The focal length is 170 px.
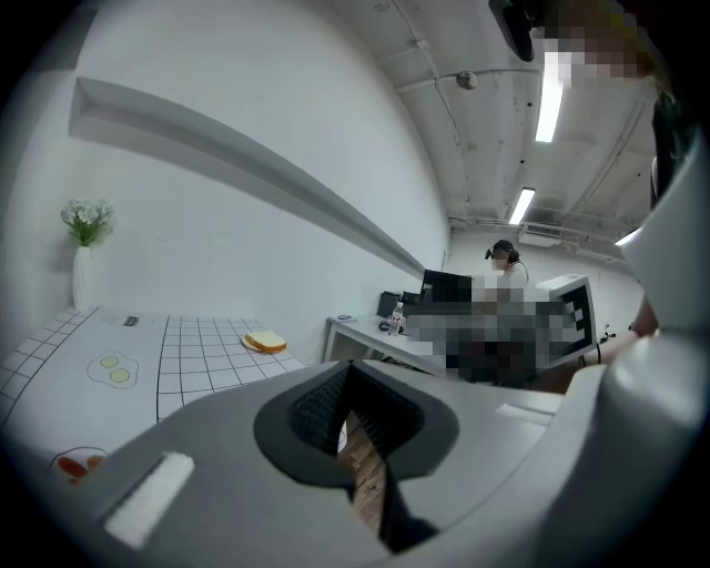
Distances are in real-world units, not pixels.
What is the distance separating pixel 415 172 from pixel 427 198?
542 millimetres

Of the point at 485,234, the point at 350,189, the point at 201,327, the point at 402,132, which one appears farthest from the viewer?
the point at 485,234

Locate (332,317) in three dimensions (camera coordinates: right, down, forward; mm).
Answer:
(-155, 250, 1143)

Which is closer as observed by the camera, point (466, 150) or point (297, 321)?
point (297, 321)

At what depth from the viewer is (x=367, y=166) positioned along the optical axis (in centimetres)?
94.2

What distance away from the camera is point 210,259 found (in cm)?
53.6

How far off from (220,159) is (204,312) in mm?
619

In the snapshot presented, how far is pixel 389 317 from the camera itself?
1.580 m

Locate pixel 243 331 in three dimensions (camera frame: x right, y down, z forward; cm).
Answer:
(-43.3, 19.3, 57.1)

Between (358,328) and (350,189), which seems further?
(358,328)

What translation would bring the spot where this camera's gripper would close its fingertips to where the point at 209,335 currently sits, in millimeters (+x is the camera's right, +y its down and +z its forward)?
(-498, 128, 336)

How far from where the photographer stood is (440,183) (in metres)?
2.502

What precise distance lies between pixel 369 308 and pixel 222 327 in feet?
3.930

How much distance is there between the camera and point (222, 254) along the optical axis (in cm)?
57.1

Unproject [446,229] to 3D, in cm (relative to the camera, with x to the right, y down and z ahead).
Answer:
(210.4, -121.3, 346.6)

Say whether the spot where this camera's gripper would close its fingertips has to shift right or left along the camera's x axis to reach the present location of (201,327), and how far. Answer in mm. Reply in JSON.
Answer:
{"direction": "left", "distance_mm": 559}

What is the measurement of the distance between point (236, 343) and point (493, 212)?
4.685 metres

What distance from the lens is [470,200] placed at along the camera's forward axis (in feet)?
9.445

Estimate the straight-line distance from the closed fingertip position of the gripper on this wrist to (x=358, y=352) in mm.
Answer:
1552

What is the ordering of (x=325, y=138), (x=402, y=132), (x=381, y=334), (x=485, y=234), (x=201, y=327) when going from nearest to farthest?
(x=201, y=327), (x=325, y=138), (x=381, y=334), (x=402, y=132), (x=485, y=234)

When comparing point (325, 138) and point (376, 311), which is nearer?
point (325, 138)

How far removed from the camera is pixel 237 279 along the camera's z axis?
0.640 meters

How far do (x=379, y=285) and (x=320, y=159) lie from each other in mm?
1187

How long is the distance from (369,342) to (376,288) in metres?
0.670

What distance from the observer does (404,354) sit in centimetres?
87.4

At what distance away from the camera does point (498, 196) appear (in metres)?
2.473

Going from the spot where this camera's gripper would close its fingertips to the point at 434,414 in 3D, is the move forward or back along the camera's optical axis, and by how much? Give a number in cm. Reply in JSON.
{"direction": "back", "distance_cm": 5.8}
